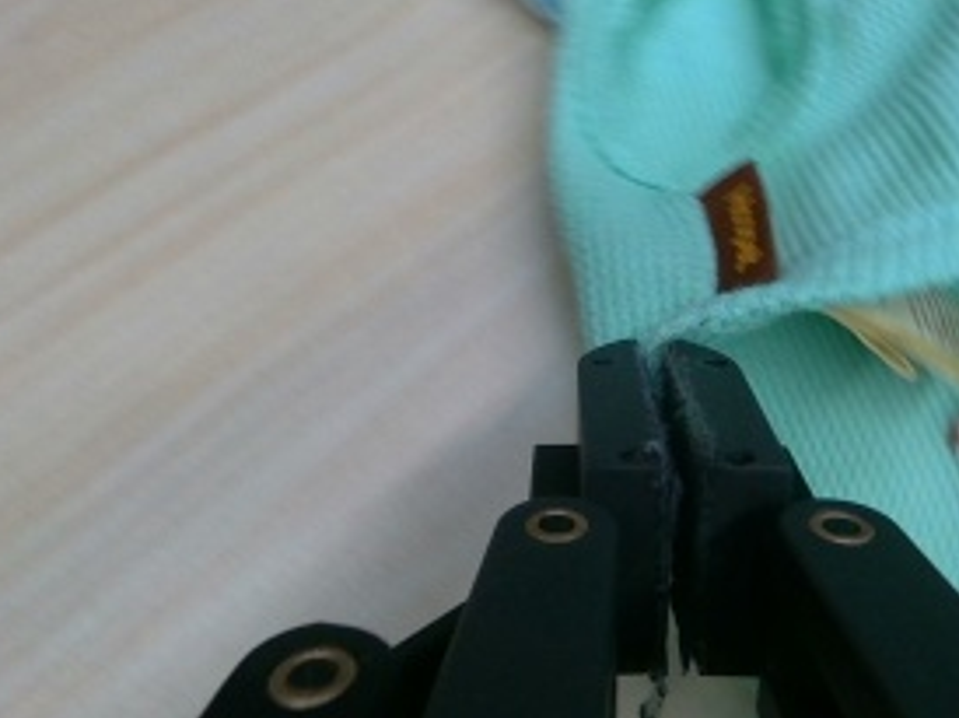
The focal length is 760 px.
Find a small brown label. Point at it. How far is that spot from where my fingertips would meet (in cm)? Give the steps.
Where the fingertips would meet: at (649, 407), depth: about 11.4 cm
Small brown label: at (736, 225), depth: about 14.0 cm
Forward = object depth - fingertip depth = 14.0 - 11.4 = 2.6 cm
Right of the fingertips: about 1.8 cm
Down from the fingertips: about -3.2 cm
Straight-line distance = sqrt(forward^2 + right^2 + down^2) = sqrt(2.6^2 + 1.8^2 + (-3.2)^2) = 4.5 cm
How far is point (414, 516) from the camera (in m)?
0.13
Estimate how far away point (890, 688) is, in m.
0.05
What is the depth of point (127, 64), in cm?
17.5
